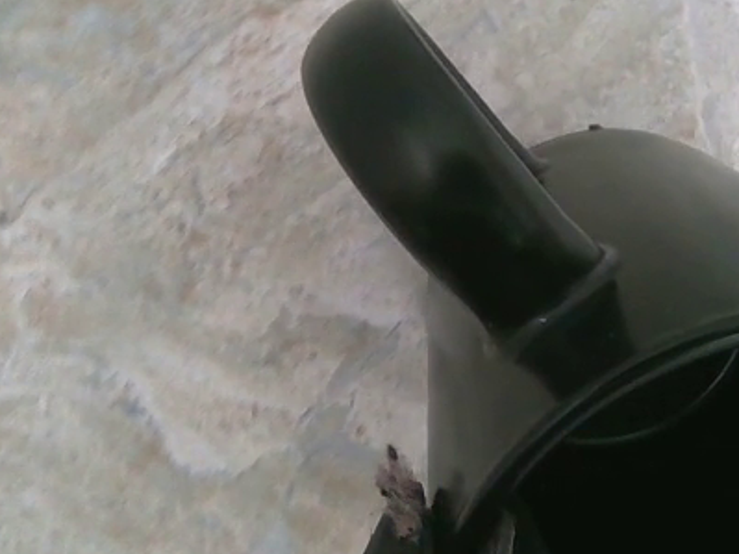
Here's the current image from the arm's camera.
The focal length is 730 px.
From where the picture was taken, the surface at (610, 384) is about 6.8 cm away.
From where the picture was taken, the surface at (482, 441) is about 7.8 cm away.
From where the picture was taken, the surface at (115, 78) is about 15.5 cm away.
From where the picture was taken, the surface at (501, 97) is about 18.5 cm away.
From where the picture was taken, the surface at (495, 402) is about 8.0 cm away.
